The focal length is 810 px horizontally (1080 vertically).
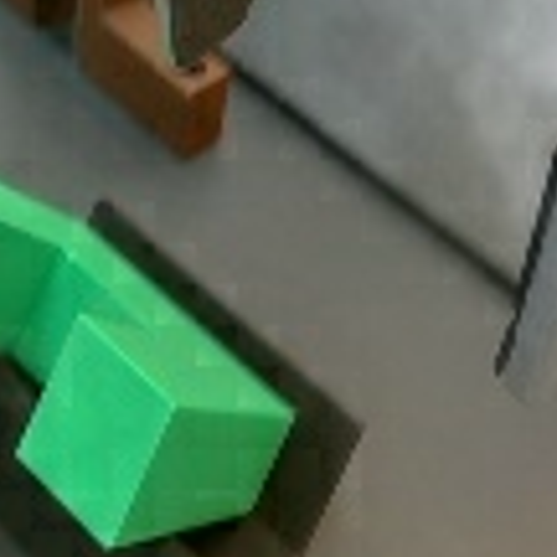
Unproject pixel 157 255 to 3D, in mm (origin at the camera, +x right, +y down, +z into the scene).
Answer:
(-44, -6, 298)

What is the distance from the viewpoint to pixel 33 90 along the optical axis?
1.320ft

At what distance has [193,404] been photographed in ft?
0.634

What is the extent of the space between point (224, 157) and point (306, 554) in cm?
17.7

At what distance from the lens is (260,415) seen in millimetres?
242

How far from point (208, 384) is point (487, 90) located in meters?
0.243

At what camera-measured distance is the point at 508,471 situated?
327 millimetres

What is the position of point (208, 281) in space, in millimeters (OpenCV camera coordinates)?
(-30, 1, 352)

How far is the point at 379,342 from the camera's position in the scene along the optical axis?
1.162ft

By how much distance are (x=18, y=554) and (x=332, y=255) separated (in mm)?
182

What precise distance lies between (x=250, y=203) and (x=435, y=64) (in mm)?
113

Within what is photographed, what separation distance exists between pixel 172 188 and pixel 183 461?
19.5 cm

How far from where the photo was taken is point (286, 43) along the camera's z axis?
44.3cm

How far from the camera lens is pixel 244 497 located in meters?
0.261

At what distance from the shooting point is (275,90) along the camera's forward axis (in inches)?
17.37

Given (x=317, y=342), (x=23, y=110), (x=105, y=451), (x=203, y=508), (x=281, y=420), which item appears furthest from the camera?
(x=23, y=110)

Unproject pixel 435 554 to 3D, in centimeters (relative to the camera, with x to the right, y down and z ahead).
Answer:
(5.8, 7.7, 29.4)

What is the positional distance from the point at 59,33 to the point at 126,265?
0.598 ft

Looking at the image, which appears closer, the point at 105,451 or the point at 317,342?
the point at 105,451

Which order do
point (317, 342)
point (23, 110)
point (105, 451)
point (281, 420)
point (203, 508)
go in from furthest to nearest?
1. point (23, 110)
2. point (317, 342)
3. point (281, 420)
4. point (203, 508)
5. point (105, 451)

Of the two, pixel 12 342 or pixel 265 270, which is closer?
pixel 12 342

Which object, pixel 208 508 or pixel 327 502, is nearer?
pixel 208 508

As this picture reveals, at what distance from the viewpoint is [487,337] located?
374mm
